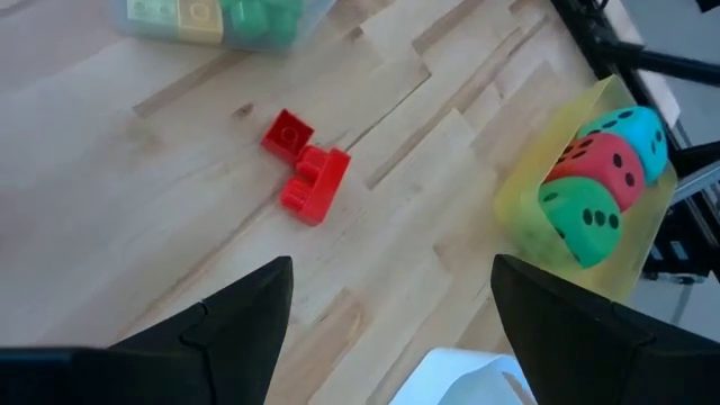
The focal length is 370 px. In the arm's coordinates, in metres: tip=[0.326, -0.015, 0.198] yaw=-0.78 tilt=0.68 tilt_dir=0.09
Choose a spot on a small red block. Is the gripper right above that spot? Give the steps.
Small red block: at (288, 135)
Spot straight below the gripper: (256, 265)
Offset right in the picture ≈ 0.019 m
Offset up in the picture ≈ 0.106 m
Picture right, in the arm's axes = (cos(yaw), sin(yaw)) = (cos(-0.78), sin(-0.78)) = (0.711, -0.703)
Picture up, in the arm's axes = (-sin(yaw), cos(yaw)) = (0.703, 0.711)
Move = offset right × picture right + offset up × picture up = 0.019 × (0.711, -0.703) + 0.106 × (0.703, 0.711) = (0.088, 0.062) m
Goal = tip + move = (0.326, -0.015) + (0.088, 0.062) = (0.414, 0.047) m
Distance to move = √(0.088² + 0.062²) = 0.108 m
Lined up (within 0.02 m)? 0.108 ≥ 0.02, so no
